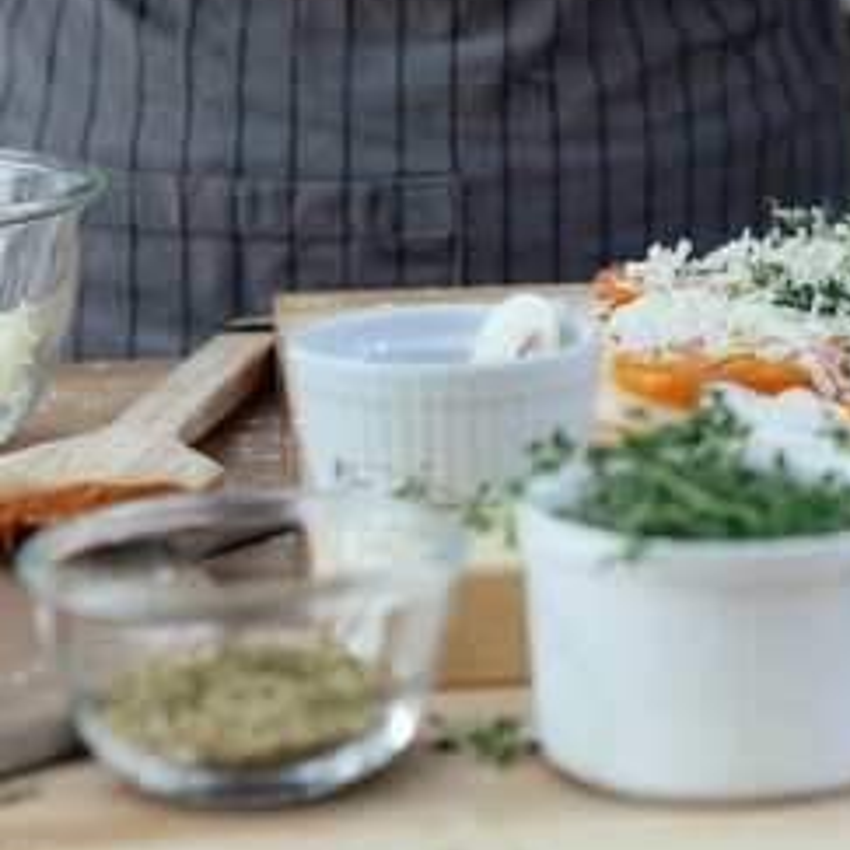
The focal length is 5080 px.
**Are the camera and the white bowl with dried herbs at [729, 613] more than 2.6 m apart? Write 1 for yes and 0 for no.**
0

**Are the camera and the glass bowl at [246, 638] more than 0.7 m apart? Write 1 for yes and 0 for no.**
1

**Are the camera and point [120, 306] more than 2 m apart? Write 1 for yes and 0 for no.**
0

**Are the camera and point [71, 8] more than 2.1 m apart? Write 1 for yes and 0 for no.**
0

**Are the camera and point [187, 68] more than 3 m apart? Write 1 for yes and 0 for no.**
0

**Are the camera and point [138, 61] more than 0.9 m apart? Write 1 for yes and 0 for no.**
1

